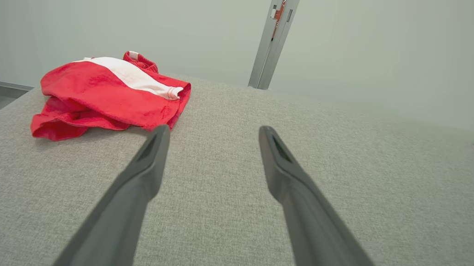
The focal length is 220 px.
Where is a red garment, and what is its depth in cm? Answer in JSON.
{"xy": [110, 92], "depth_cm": 29.1}
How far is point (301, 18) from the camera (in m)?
0.652
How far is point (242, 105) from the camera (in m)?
0.373
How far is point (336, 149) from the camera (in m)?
0.309
